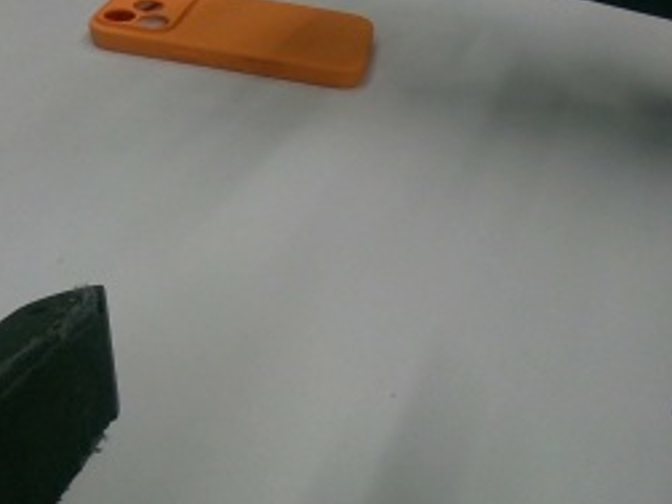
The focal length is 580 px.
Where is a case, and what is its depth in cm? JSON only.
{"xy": [233, 33], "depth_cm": 31.9}
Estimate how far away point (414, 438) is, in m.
0.177
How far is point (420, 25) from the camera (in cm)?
37.5
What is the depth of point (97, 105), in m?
0.272
